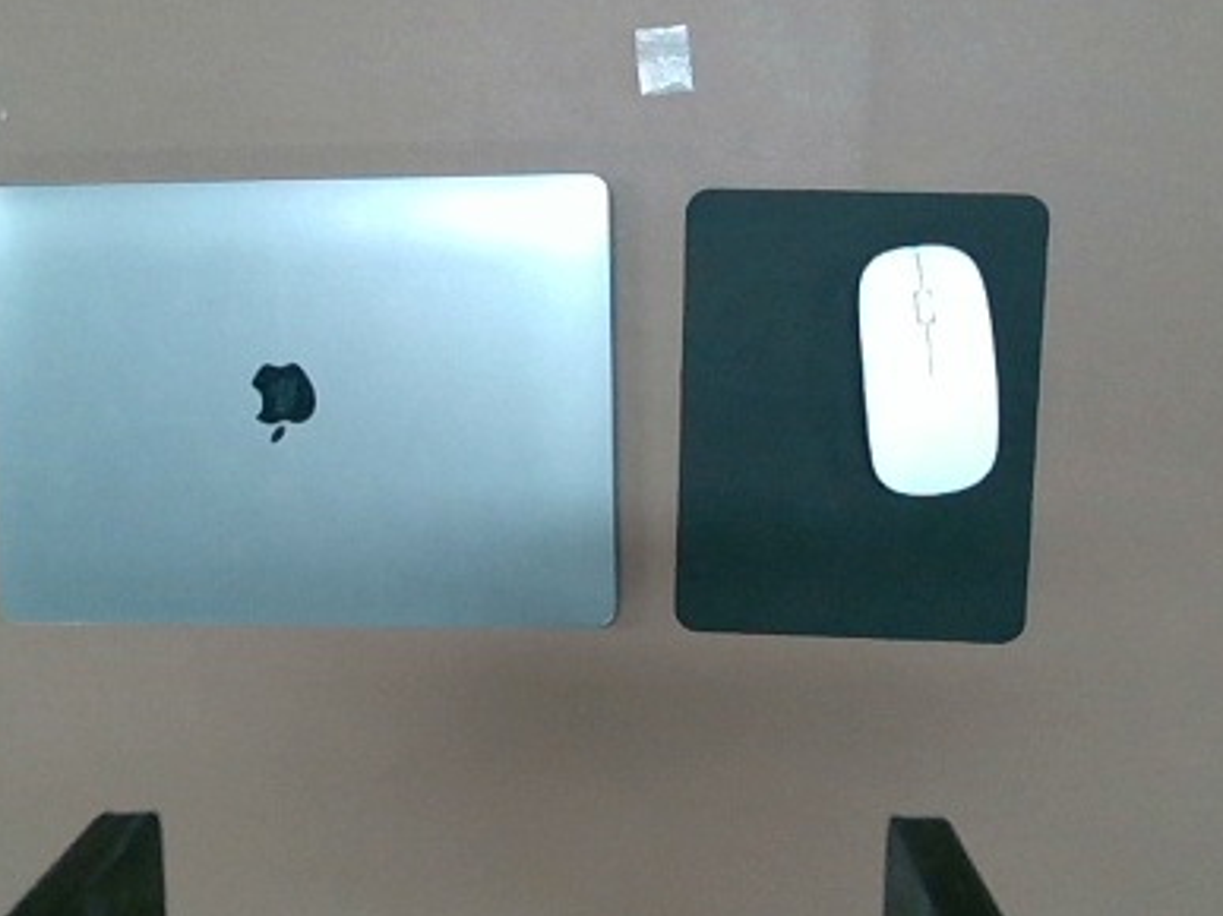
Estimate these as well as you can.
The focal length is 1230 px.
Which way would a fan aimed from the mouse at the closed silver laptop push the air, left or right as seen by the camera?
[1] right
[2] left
[2] left
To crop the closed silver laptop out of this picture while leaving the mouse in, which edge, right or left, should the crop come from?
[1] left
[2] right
[1] left
